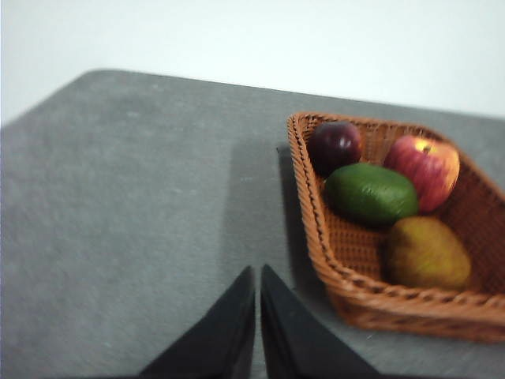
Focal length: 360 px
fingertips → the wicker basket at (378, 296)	10.8 cm
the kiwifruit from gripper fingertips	17.9 cm
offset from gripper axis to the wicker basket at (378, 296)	right by 6.7 cm; down by 5.6 cm
